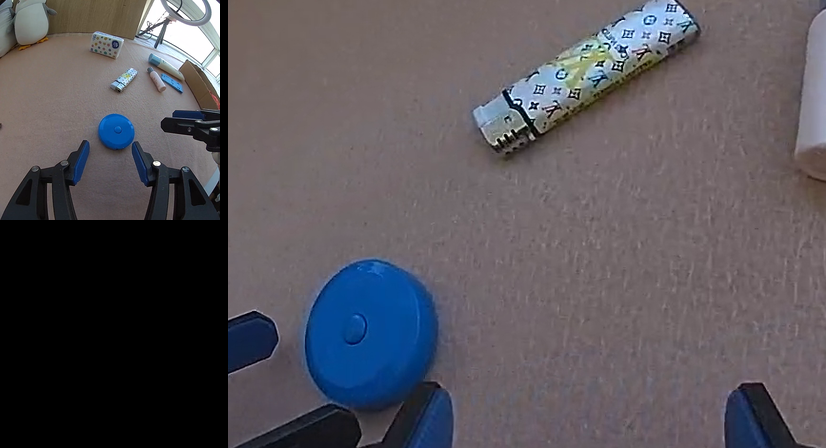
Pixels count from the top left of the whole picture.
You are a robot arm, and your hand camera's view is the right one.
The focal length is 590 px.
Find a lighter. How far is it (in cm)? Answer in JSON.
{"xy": [585, 71], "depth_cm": 18.8}
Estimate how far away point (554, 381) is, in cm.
16.5
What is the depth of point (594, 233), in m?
0.18
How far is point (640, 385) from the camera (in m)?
0.16
